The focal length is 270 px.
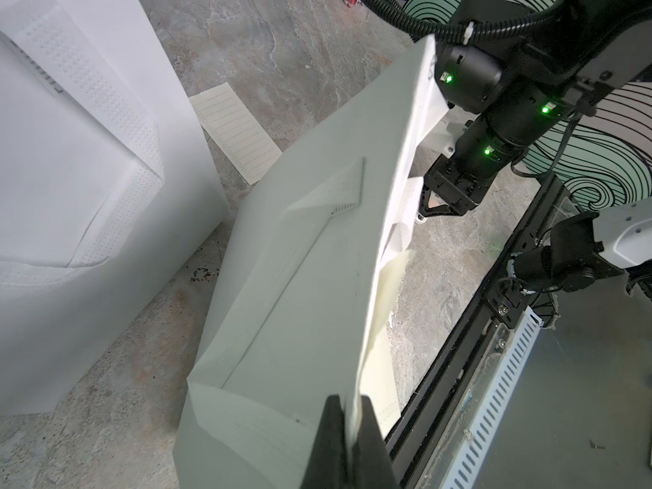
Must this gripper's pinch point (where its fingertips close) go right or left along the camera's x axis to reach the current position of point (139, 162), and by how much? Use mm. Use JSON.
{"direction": "left", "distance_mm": 133}

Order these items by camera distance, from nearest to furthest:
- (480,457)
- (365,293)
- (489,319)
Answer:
(365,293)
(480,457)
(489,319)

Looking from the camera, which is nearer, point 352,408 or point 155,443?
point 352,408

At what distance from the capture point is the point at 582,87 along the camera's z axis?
0.630ft

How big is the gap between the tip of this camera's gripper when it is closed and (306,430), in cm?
1.6

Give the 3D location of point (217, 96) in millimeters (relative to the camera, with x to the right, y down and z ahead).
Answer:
(-150, -192, 397)

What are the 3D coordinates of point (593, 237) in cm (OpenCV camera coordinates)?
(35.9, -0.9, 34.3)

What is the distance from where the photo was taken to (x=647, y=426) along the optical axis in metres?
0.454

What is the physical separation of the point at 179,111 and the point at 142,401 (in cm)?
25.1

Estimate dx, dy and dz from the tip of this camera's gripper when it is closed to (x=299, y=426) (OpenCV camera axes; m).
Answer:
(-0.016, 0.009, 0.004)

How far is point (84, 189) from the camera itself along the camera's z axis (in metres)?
0.178

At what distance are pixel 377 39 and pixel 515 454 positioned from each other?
708mm

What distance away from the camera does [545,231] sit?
528 millimetres

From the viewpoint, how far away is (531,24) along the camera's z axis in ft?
0.611

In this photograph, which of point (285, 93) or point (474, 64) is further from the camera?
point (285, 93)

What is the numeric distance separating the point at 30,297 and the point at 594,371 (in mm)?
738

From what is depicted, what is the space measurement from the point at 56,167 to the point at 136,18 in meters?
0.092

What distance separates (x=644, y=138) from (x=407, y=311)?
1.910 feet

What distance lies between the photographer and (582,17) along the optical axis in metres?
0.174

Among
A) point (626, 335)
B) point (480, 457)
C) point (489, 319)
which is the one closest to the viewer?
point (480, 457)

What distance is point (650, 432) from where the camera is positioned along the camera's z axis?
1.476ft

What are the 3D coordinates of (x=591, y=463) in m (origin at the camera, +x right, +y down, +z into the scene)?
(0.417, 0.322, 0.396)

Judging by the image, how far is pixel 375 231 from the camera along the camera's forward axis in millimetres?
101

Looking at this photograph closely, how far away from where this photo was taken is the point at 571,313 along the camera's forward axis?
1.579 feet

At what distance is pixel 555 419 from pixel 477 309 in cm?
19.8

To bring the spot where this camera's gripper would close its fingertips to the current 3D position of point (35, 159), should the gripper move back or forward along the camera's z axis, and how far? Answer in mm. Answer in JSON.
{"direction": "forward", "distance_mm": 62}

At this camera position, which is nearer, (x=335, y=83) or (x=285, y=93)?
(x=285, y=93)
